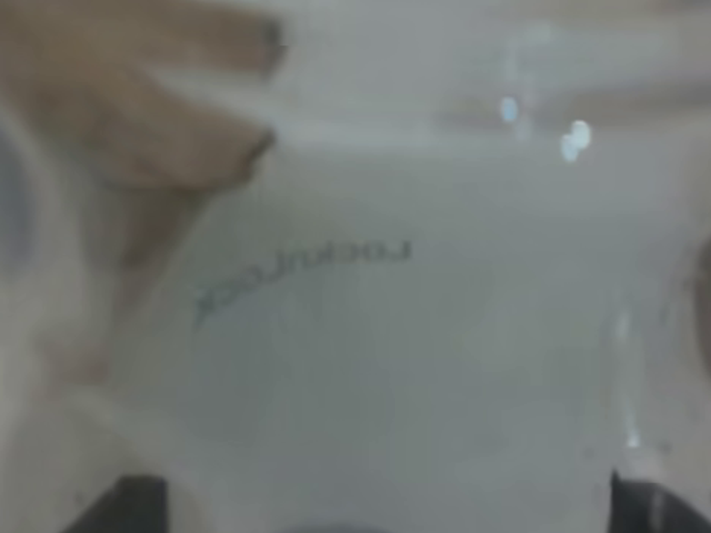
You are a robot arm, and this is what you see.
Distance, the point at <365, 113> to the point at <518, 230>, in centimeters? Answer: 5.9
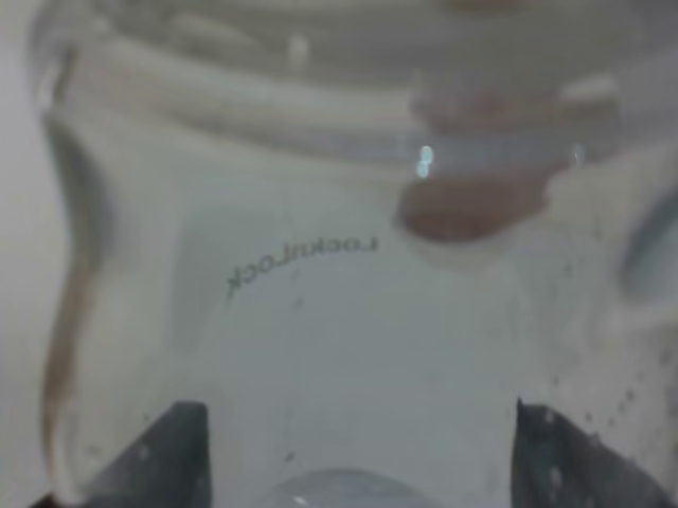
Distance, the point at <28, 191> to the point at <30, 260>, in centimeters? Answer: 4.0
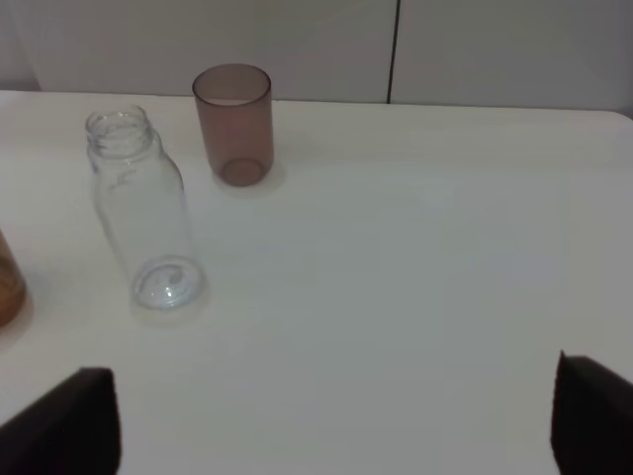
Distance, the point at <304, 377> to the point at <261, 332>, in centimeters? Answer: 5.2
